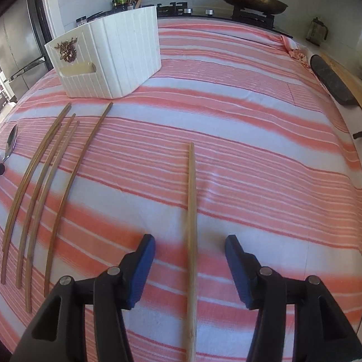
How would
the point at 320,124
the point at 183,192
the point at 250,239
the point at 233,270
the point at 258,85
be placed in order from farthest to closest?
the point at 258,85 → the point at 320,124 → the point at 183,192 → the point at 250,239 → the point at 233,270

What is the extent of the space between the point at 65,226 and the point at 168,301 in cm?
11.0

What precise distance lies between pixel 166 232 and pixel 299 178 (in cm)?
13.6

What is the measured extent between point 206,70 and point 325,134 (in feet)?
0.67

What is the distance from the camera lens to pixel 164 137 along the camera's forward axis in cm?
16.9

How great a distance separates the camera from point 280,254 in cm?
10.8

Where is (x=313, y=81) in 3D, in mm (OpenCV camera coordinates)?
(296, -237, 251)

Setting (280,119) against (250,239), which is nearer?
(250,239)

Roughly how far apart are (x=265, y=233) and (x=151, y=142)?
0.13m

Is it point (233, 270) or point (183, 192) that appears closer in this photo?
point (233, 270)

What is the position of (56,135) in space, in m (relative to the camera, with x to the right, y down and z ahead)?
(-0.175, -0.066, 0.187)

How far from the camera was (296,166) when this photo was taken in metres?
0.14

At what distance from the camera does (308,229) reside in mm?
114

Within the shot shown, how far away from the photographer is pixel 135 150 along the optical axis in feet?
0.54

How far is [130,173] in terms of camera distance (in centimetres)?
15.1

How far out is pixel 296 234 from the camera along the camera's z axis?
114 millimetres

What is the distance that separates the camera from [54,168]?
15.8 centimetres

